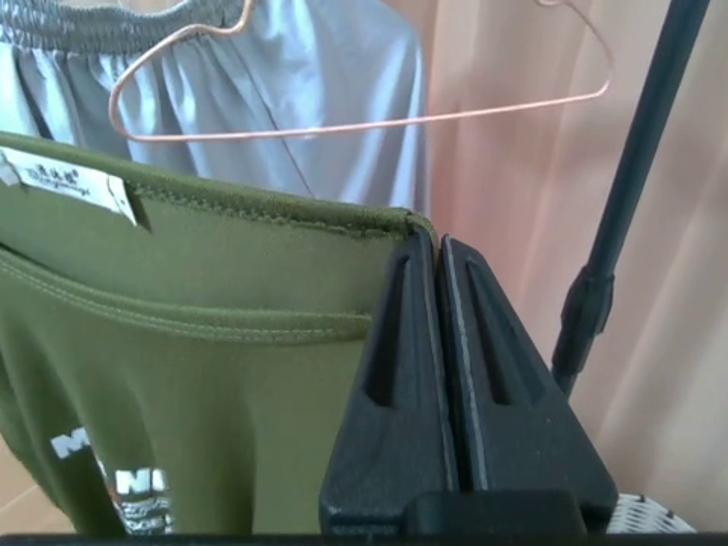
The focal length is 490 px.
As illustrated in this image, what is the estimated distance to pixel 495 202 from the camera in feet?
2.20

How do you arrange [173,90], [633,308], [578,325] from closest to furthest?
[578,325] → [173,90] → [633,308]

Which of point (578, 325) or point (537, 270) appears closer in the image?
point (578, 325)

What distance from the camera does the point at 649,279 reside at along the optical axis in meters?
0.61

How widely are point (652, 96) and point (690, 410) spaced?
596 millimetres

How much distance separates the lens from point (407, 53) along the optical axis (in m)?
0.51

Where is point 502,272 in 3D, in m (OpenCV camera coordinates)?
(0.209, -0.001, 0.722)

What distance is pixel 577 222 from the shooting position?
62.7 centimetres

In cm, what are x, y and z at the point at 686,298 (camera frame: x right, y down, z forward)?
(41.5, 3.2, 59.6)

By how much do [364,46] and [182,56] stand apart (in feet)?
0.58

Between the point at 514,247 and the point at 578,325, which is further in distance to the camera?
the point at 514,247

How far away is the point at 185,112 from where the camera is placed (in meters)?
0.48

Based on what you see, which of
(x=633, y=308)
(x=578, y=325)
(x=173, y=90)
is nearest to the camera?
(x=578, y=325)

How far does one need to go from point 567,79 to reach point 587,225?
7.34 inches

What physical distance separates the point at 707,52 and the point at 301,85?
0.41 metres

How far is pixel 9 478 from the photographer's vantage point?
1.07m

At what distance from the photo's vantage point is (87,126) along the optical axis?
45.7 cm

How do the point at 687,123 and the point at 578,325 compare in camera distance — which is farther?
the point at 687,123

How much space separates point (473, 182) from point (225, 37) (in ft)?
1.20

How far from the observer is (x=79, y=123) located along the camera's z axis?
0.45 meters

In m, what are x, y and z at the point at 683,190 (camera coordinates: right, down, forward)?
(0.369, -0.096, 0.536)

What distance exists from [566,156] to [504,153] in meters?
0.08

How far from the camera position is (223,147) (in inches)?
20.33
